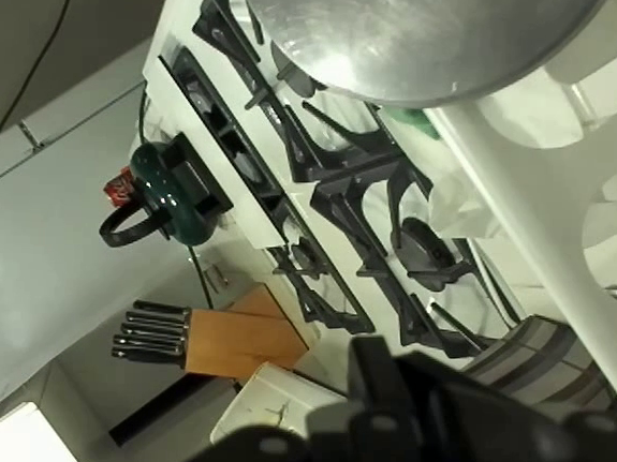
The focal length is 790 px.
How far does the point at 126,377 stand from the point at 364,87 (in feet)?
5.71

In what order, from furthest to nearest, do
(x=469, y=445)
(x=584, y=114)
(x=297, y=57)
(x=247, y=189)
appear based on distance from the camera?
(x=247, y=189), (x=584, y=114), (x=297, y=57), (x=469, y=445)

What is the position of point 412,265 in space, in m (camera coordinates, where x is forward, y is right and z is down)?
(0.771, 0.100, 0.034)

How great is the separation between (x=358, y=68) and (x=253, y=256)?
110.4 centimetres

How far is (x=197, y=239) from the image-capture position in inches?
54.16

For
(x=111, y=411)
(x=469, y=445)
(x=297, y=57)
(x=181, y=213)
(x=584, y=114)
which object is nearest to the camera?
(x=469, y=445)

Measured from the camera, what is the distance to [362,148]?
71.6 centimetres

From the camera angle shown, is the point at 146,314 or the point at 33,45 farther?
the point at 33,45

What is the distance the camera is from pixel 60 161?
6.346ft

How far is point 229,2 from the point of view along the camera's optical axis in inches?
30.67

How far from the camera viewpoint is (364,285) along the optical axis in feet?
3.19

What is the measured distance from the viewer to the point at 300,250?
1089mm

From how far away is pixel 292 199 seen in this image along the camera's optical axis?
1.02 meters

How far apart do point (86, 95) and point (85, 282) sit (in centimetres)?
47.1

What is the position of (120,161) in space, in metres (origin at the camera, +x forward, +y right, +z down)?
(1.977, -0.475, -0.175)

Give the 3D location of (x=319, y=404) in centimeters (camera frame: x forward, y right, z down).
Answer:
(98.1, 1.3, 22.0)

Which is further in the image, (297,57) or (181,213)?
(181,213)

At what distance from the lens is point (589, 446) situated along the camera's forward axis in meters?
0.12

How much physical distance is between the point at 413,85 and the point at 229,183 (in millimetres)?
822

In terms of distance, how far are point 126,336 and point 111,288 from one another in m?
0.55

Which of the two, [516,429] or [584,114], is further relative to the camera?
[584,114]

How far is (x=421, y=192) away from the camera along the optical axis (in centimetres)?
68.0

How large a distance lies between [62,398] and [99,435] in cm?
34.3
